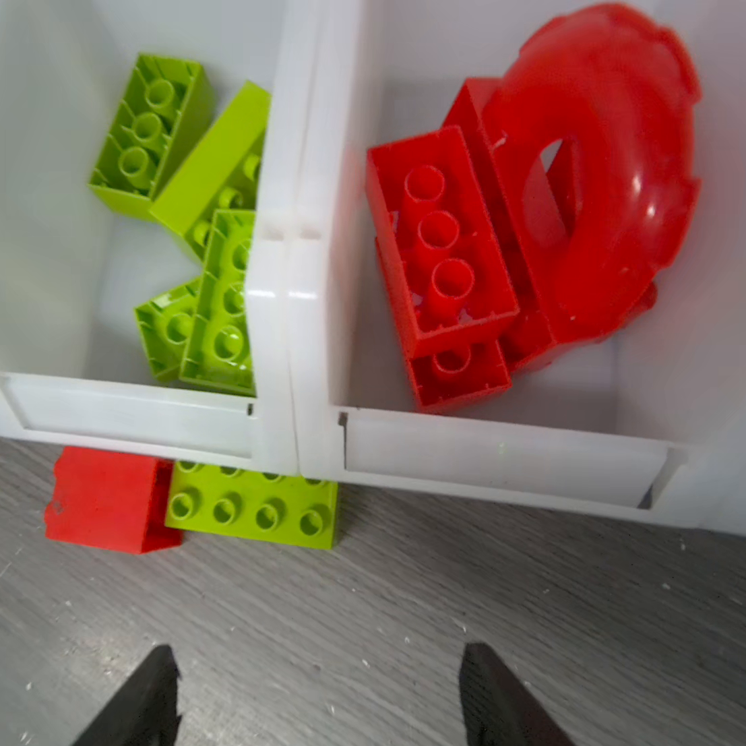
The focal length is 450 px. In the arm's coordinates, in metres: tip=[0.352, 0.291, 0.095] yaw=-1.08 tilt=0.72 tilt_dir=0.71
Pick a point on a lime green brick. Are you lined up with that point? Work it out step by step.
Lime green brick: pixel (223, 501)
Spot straight below the gripper: (359, 601)
Offset right in the picture ≈ -0.045 m
Offset up in the picture ≈ 0.034 m
Picture right, in the arm's axes = (cos(yaw), sin(yaw)) = (cos(-1.08), sin(-1.08)) = (0.471, -0.882)
Picture up, in the arm's axes = (-sin(yaw), cos(yaw)) = (0.882, 0.471)
Move = offset right · picture right + offset up · picture up = -0.045 · (0.471, -0.882) + 0.034 · (0.882, 0.471) = (0.009, 0.056) m
New position = tip + move = (0.352, 0.291) + (0.009, 0.056) = (0.361, 0.347) m
Distance to move = √(0.009² + 0.056²) = 0.057 m
Lined up (within 0.02 m)? 0.057 ≥ 0.02, so no
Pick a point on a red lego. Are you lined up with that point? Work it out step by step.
Red lego: pixel (106, 509)
Spot straight below the gripper: (359, 601)
Offset right in the picture ≈ -0.085 m
Offset up in the picture ≈ 0.032 m
Picture right, in the arm's axes = (cos(yaw), sin(yaw)) = (cos(-1.08), sin(-1.08)) = (0.471, -0.882)
Picture up, in the arm's axes = (-sin(yaw), cos(yaw)) = (0.882, 0.471)
Move = offset right · picture right + offset up · picture up = -0.085 · (0.471, -0.882) + 0.032 · (0.882, 0.471) = (-0.012, 0.090) m
New position = tip + move = (0.352, 0.291) + (-0.012, 0.090) = (0.340, 0.381) m
Distance to move = √((-0.012)² + 0.090²) = 0.091 m
Lined up (within 0.02 m)? 0.091 ≥ 0.02, so no
